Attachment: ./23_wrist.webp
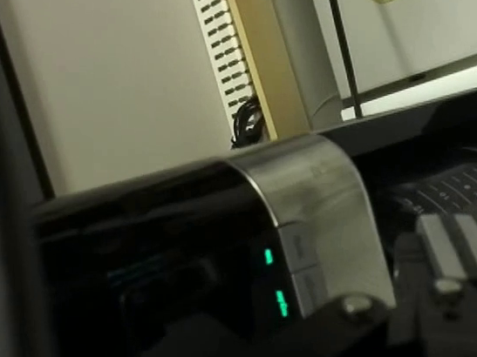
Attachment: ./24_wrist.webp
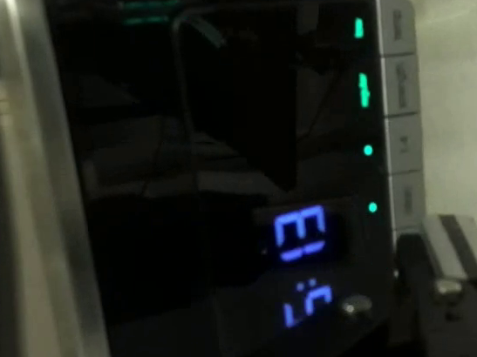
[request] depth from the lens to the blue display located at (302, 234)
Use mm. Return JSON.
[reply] {"value_mm": 167}
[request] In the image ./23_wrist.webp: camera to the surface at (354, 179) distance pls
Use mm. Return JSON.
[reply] {"value_mm": 237}
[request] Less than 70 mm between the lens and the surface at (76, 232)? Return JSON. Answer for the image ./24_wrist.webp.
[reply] {"value": false}
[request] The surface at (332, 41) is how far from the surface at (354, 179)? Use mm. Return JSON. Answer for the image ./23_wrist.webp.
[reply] {"value_mm": 516}
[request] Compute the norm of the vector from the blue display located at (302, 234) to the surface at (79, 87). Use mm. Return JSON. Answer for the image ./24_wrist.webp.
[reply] {"value_mm": 65}
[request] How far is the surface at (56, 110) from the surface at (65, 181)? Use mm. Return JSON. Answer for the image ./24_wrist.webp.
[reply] {"value_mm": 15}
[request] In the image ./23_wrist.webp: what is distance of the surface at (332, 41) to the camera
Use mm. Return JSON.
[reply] {"value_mm": 724}
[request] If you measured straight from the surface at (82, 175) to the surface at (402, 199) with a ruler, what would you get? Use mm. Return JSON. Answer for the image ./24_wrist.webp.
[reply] {"value_mm": 87}
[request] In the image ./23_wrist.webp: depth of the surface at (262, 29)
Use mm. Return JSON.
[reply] {"value_mm": 674}
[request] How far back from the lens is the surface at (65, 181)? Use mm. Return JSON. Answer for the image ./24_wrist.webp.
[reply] {"value_mm": 143}
